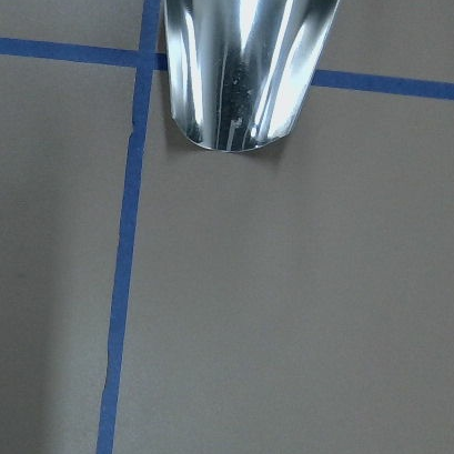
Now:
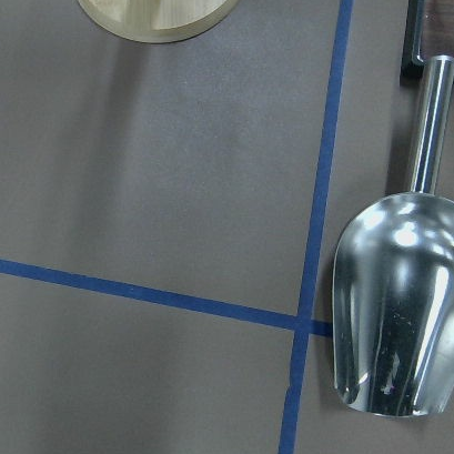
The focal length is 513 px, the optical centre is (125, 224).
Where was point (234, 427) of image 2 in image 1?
[74, 181]
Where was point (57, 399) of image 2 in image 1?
out of view
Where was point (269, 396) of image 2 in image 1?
[110, 144]
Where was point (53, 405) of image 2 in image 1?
out of view
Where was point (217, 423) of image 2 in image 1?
[55, 179]
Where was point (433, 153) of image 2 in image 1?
out of view
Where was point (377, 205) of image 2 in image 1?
out of view
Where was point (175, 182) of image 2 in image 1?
out of view
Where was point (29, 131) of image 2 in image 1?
out of view
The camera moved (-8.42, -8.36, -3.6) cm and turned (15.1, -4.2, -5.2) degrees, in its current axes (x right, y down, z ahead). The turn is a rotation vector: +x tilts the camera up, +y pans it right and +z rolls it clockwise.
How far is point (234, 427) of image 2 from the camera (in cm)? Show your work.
In image 1: (74, 181)
Lens distortion: small
Corrected for the turn = (74, 181) rotated by (-15.1, 4.2, 5.2) degrees = (109, 314)
Shift in x = 109 - 234 = -125 px
Pixels from centre = 109 - 125 = -16 px
Depth = (focal length × move right - pixels from centre × move ahead) / shift = (513 × (-8.42) - (-16) × (-3.6)) / (-125) = (-4319.46 - 57.6) / (-125) = -4377.06 / (-125) = 35.0 cm
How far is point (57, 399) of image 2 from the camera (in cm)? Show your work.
In image 1: out of view, so can't triangulate
Depth by eye ≈ 36.3 cm
